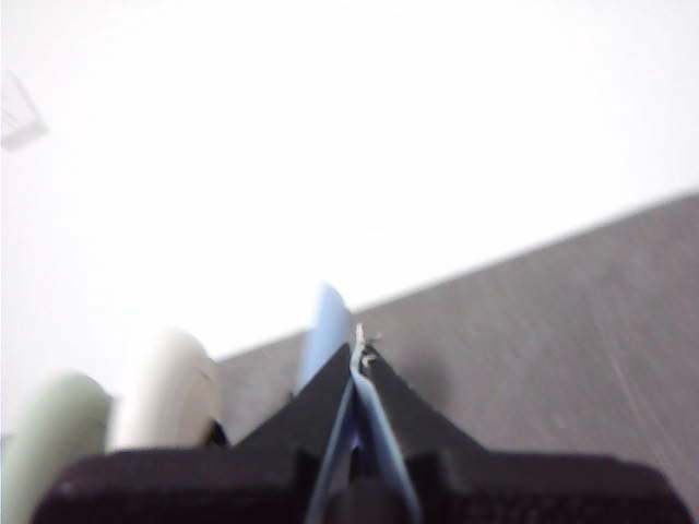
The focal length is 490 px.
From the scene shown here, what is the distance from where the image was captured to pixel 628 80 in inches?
27.54

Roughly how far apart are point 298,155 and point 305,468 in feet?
2.42

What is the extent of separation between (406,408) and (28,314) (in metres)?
1.00

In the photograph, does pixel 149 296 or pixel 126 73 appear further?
pixel 149 296

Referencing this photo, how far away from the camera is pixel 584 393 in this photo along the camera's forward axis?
452mm

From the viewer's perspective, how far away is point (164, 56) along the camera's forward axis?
0.71 m

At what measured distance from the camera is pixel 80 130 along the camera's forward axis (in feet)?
2.51

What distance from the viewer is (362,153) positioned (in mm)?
765

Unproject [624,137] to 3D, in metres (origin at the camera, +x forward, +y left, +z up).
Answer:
(0.734, -0.394, 0.183)

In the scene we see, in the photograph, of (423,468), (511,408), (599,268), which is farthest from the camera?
(599,268)

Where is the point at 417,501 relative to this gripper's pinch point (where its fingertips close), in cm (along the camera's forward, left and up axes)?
(-6.6, -0.8, -0.7)

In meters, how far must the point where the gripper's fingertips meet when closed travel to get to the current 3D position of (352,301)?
0.73

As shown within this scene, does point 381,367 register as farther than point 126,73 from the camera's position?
No

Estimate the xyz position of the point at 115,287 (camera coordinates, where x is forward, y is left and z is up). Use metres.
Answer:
(0.864, 0.424, -0.048)

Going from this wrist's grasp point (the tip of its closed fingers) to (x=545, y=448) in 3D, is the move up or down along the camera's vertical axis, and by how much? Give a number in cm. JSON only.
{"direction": "down", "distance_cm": 13.1}

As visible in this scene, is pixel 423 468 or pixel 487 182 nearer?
pixel 423 468

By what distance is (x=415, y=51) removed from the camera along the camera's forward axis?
0.70 m

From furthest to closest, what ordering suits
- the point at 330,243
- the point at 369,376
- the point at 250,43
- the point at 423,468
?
the point at 330,243
the point at 250,43
the point at 369,376
the point at 423,468

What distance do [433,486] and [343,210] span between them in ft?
2.47

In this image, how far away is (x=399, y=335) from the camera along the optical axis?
2.294ft

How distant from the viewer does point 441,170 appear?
771mm

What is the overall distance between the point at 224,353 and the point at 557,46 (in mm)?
729

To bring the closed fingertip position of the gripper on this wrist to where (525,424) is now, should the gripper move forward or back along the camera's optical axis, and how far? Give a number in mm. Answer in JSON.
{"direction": "forward", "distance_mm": 312}

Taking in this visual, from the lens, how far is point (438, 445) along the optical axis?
0.266 ft

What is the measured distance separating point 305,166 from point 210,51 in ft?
0.69

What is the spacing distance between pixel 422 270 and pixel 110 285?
0.54 meters

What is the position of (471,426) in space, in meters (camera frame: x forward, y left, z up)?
(0.470, -0.108, -0.158)
